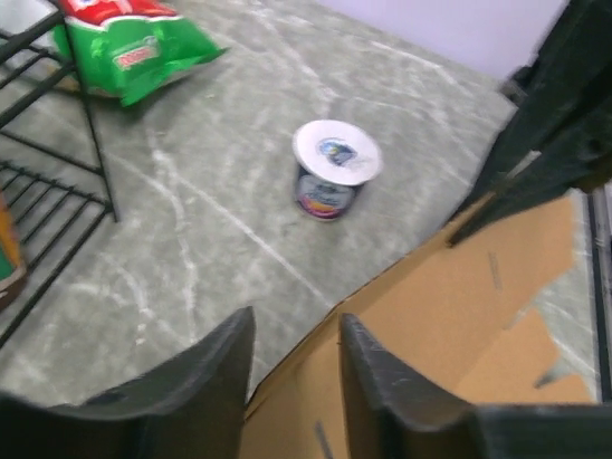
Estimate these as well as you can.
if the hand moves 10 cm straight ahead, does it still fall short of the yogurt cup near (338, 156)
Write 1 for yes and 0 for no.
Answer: 1
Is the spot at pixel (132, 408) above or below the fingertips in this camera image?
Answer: below
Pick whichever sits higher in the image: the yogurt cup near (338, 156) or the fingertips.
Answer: the yogurt cup near (338, 156)
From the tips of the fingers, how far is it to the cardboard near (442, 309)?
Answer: 12 cm
